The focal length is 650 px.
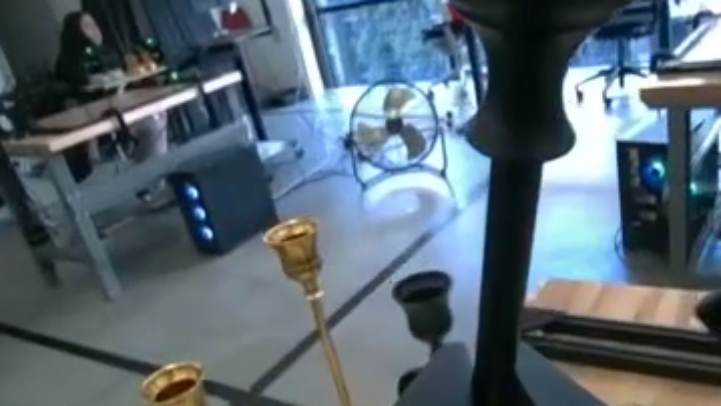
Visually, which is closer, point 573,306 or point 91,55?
point 573,306

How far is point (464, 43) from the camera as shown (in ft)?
15.866

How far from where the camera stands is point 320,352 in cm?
243.9

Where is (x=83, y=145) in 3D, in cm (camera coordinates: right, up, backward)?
(-138.0, 27.8, -346.1)

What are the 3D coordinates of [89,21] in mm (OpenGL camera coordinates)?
(-1425, 955, -3715)

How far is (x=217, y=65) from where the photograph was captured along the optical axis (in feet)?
13.176

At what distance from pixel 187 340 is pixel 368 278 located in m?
0.810

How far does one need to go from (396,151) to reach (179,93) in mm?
1337

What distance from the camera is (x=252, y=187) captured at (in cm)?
359.6

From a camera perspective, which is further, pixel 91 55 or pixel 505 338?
pixel 91 55

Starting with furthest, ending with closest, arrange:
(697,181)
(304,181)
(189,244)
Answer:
(304,181)
(189,244)
(697,181)

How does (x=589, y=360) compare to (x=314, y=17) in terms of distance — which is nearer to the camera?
(x=589, y=360)

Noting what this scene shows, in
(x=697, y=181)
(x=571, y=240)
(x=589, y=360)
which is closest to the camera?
(x=589, y=360)

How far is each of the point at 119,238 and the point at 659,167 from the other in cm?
314.1

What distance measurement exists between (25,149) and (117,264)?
107.2cm

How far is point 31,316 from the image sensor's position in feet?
11.044

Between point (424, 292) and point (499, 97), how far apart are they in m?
0.268

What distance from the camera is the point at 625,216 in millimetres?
2578

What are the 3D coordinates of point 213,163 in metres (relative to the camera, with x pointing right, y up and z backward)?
(-0.725, 0.189, -3.399)

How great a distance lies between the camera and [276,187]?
4263 mm

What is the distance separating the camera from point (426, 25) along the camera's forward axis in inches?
202.49

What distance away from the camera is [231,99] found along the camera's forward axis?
414.9 centimetres

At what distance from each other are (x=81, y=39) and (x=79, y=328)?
5.089ft
